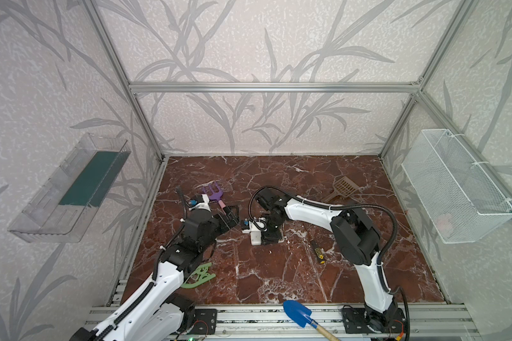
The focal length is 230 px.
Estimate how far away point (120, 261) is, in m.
0.938
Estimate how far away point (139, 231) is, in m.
0.994
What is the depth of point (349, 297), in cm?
81.0
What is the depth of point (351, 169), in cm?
119.6
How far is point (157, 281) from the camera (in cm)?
51.1
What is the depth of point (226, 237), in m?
0.952
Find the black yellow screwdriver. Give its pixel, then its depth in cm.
(318, 252), 88.8 cm
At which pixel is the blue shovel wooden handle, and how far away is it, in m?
(301, 314), 0.769 m
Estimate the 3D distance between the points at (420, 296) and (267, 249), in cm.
55.7
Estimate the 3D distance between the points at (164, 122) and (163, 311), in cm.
83.0
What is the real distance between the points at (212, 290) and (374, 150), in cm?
106.3
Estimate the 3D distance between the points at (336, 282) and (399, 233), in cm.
35.6
